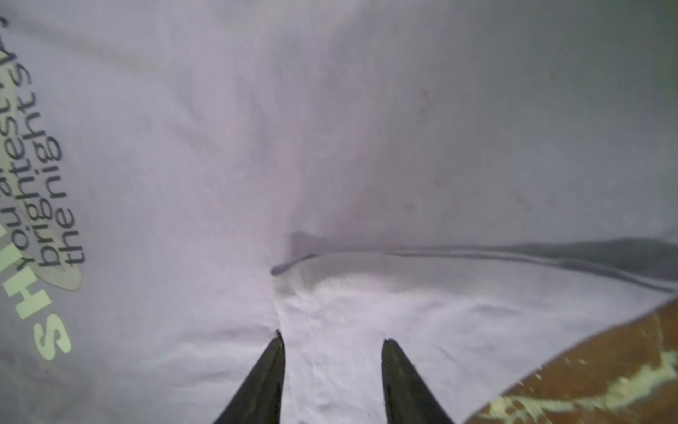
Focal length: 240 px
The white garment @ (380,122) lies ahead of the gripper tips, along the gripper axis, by 2 in.
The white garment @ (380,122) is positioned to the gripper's right.
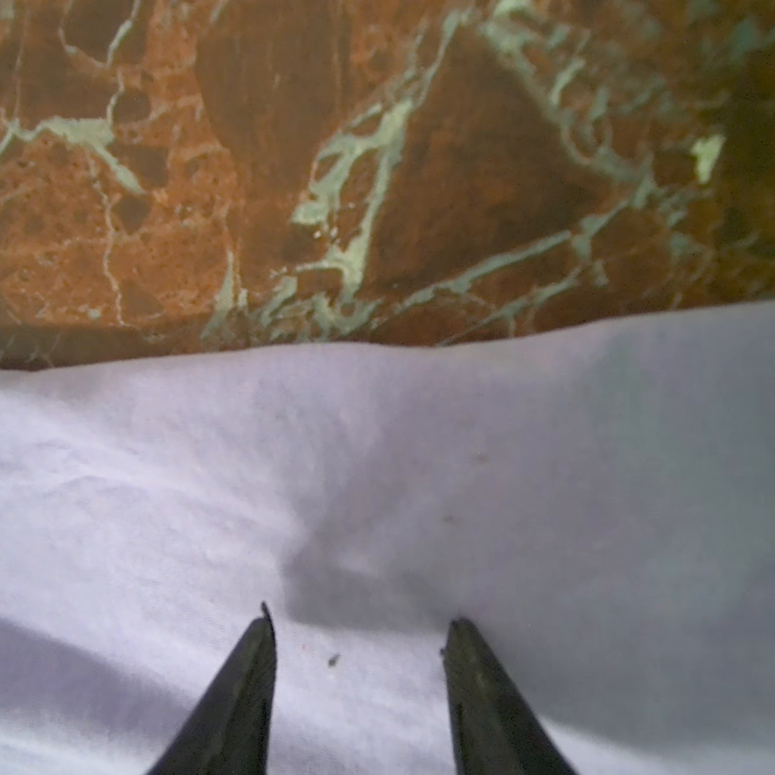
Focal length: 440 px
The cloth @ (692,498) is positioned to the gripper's right.
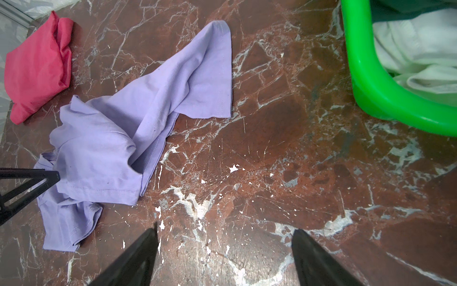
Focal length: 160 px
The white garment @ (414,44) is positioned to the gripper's right.
